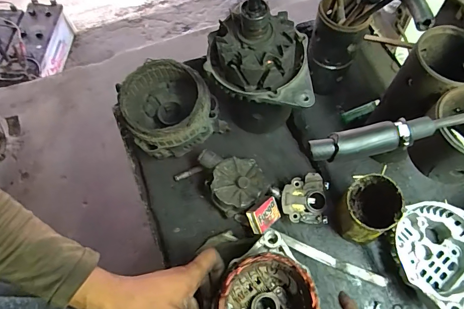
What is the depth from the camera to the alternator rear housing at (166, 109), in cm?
55.7
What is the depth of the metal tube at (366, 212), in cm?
48.3
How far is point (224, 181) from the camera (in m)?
0.51
